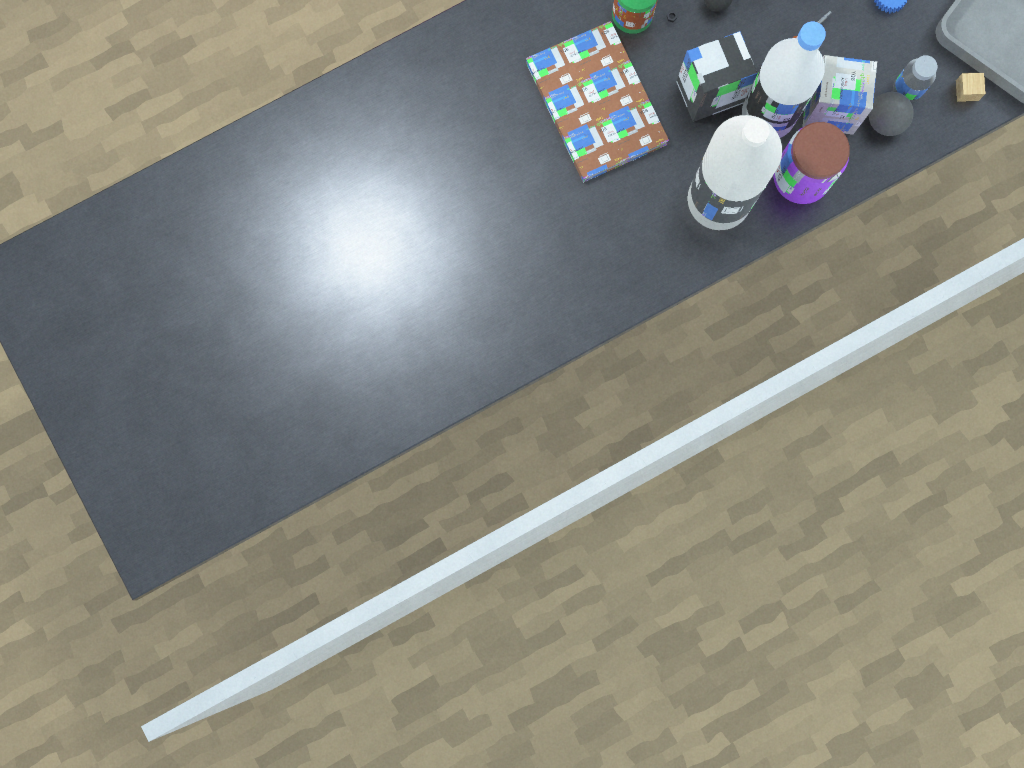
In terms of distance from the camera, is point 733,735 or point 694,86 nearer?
point 694,86

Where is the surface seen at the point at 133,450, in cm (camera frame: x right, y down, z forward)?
(-50.7, 8.9, 201.7)

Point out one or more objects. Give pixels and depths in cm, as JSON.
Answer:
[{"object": "jar", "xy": [812, 162], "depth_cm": 193.8}]

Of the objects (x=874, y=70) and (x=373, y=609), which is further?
(x=874, y=70)

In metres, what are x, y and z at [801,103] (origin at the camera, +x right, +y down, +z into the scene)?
(0.372, -0.360, 1.933)

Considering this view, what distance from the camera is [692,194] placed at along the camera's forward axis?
2.016 metres

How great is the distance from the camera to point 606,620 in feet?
8.861

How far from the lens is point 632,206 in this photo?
206.5cm

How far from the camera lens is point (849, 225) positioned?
280.1 cm

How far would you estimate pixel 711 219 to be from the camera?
2.016m

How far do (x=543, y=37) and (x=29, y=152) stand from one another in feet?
3.901

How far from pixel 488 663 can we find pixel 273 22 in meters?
1.264

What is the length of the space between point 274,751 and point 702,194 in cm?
132.7

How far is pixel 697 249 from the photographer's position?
2.057 m

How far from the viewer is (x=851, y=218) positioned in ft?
9.195

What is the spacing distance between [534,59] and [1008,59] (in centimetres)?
65.9

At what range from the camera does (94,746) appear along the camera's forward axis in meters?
2.668

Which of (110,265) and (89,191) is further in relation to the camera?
(89,191)
